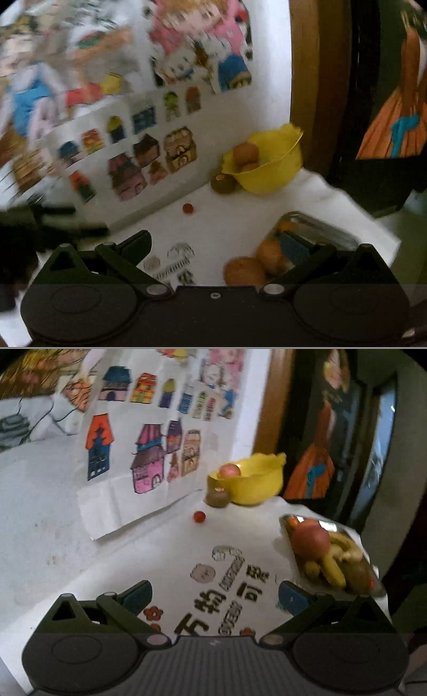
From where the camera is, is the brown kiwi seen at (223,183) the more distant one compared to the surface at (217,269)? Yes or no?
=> Yes
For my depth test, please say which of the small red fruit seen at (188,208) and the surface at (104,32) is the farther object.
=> The small red fruit seen at (188,208)
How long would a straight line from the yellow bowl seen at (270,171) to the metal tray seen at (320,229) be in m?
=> Roughly 0.176 m
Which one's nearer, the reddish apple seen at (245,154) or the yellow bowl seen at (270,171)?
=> The yellow bowl
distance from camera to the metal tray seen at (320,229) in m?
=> Roughly 0.390 m
